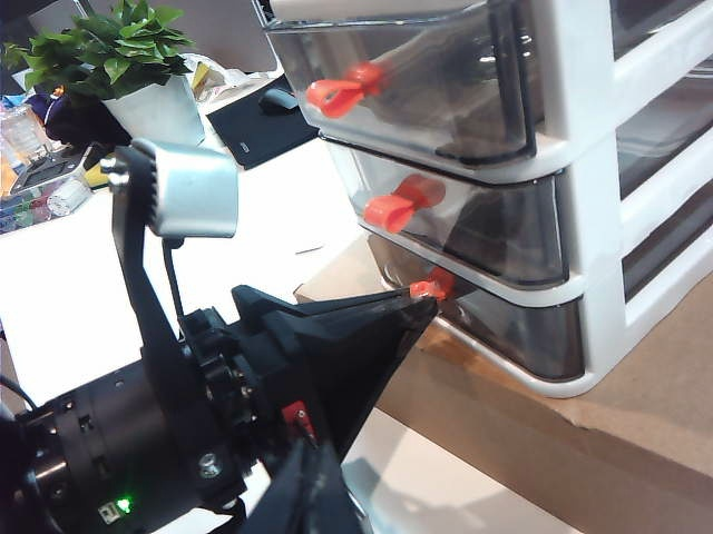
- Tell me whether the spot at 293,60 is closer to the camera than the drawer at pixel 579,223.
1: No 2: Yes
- 1
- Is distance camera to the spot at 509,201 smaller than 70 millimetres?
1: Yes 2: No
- 2
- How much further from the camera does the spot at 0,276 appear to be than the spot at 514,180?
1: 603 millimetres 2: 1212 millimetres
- 1
